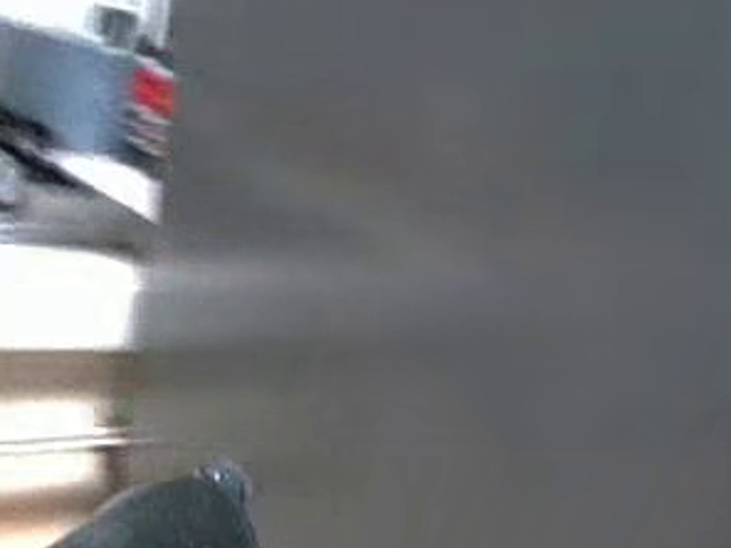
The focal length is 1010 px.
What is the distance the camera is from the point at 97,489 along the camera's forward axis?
0.52 meters

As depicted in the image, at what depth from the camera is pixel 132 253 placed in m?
0.47

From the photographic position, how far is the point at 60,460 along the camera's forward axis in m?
0.53

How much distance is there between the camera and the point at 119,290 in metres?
0.48

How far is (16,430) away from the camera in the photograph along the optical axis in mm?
514

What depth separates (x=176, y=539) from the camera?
80mm

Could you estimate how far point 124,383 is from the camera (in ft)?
1.56

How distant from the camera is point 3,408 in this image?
0.51m

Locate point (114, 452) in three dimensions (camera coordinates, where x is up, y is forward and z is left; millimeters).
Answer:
(-86, 487, 118)

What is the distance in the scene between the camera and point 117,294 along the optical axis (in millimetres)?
479
